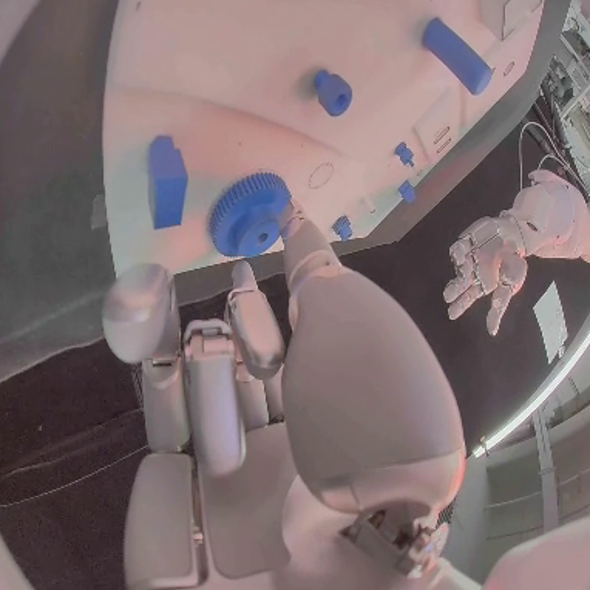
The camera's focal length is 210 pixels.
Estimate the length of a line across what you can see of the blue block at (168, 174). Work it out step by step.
True span ≈ 3.1 cm
Edges: (168, 136), (168, 227)
Apparent span = 227 - 136 = 91 px
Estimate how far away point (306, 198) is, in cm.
16.9
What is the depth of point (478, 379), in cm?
79.9
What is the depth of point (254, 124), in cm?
8.7
